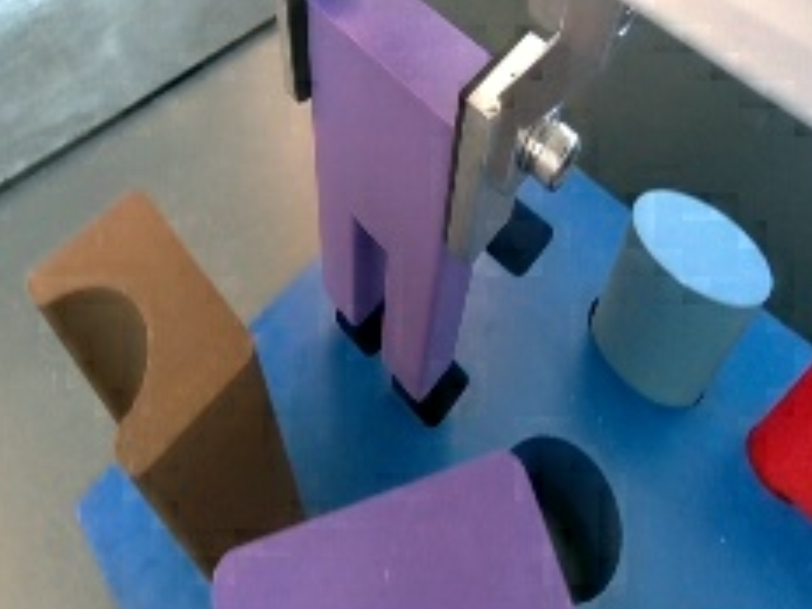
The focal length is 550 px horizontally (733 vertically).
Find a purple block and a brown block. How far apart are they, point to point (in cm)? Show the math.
Purple block: at (446, 582), depth ≈ 8.3 cm
Brown block: at (173, 365), depth ≈ 10.4 cm
Difference in the image plane ≈ 5.3 cm
Depth difference = 10.4 - 8.3 = 2.1 cm
Straight-line distance = √(difference in the image plane² + depth difference²) = √(5.3² + 2.1²) = 5.7 cm
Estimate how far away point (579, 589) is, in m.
0.209
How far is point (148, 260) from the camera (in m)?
0.117
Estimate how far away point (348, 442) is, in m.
0.202
